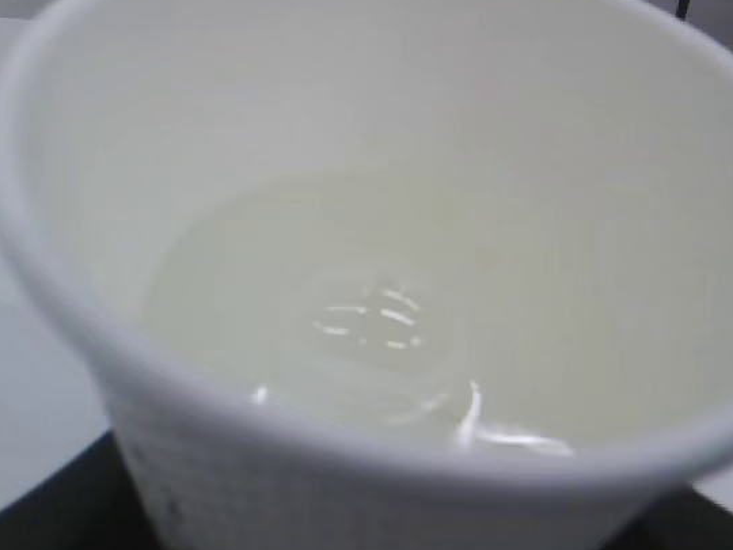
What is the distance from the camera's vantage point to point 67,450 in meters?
0.23

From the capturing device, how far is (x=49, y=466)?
0.22 meters

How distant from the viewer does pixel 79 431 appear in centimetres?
23.4

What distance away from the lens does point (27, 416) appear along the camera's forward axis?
0.781 ft

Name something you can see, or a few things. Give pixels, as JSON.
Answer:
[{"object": "cup", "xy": [319, 504]}]

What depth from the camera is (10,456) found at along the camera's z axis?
22.4 cm
